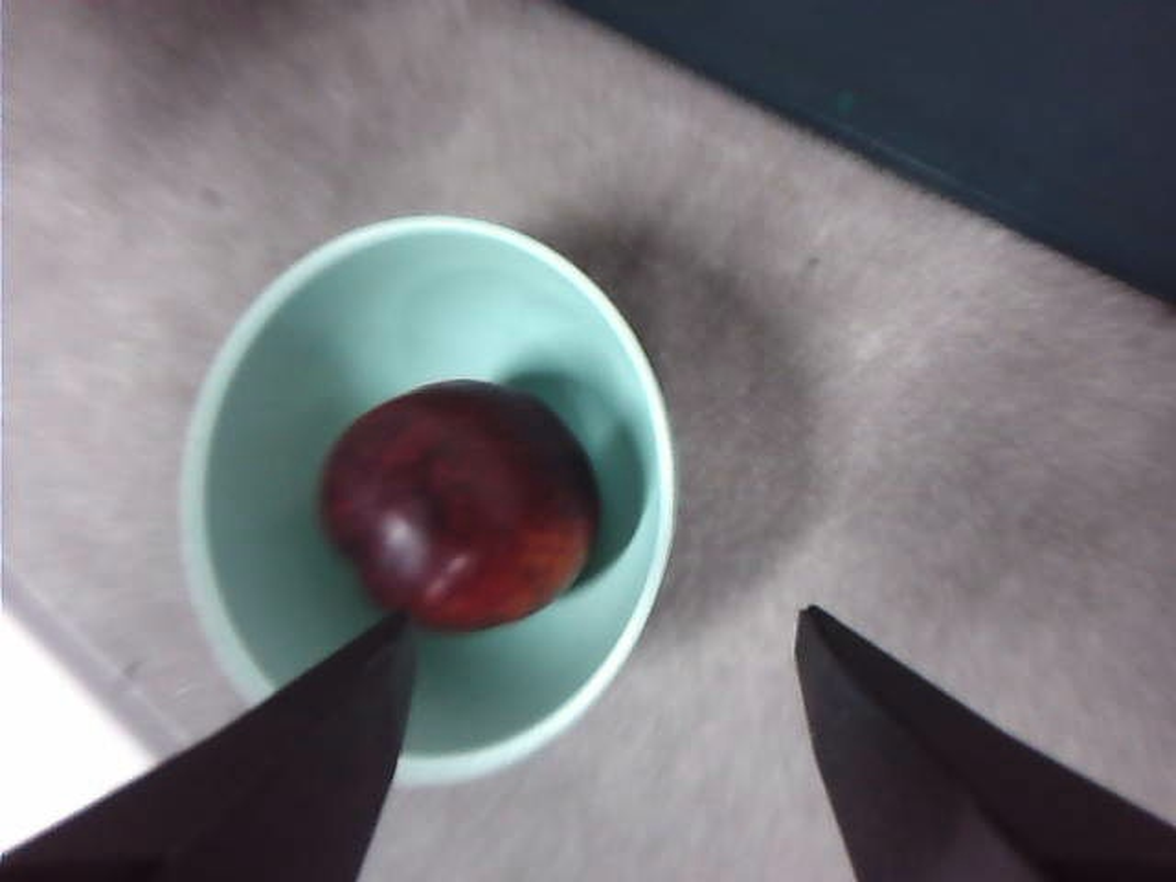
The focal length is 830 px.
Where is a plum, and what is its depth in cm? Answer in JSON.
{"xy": [462, 502], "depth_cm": 17.7}
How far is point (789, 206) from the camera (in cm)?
21.5
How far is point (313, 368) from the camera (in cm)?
21.8
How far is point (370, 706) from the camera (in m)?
0.103
